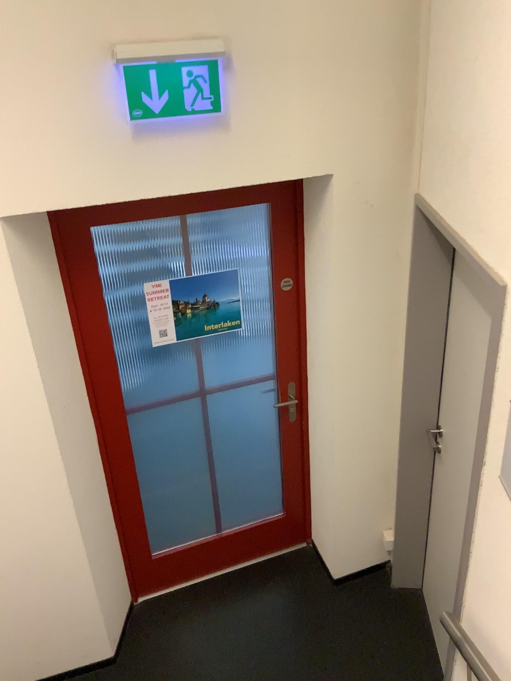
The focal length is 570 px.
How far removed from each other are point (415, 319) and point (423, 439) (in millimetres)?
585

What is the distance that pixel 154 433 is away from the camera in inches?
106

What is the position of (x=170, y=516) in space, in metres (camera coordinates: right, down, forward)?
(-0.47, 1.03, 3.20)

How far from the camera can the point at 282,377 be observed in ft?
9.18

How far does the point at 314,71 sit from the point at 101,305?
1.20m

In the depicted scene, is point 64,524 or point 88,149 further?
point 64,524

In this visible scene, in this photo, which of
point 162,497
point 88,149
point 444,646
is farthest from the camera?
point 162,497

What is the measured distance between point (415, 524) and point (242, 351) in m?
1.19

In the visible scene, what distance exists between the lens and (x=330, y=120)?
200 cm

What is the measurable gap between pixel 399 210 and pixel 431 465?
1.17 m

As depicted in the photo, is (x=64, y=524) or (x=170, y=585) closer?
(x=64, y=524)

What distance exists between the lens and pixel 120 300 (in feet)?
7.76

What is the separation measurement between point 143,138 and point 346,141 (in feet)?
2.39

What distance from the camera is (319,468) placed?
272 cm

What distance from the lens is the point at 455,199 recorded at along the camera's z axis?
1610 mm

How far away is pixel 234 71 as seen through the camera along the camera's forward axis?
1826 mm

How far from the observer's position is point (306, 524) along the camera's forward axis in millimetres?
3188

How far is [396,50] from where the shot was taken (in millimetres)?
1989

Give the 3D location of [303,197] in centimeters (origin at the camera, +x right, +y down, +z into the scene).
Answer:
(21, -58, 239)

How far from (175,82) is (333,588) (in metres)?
2.50

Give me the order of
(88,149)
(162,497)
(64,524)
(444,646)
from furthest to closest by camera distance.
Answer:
(162,497)
(64,524)
(444,646)
(88,149)

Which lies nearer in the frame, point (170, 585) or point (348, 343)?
point (348, 343)

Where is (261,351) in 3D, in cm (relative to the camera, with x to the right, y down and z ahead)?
(3, 9, 272)
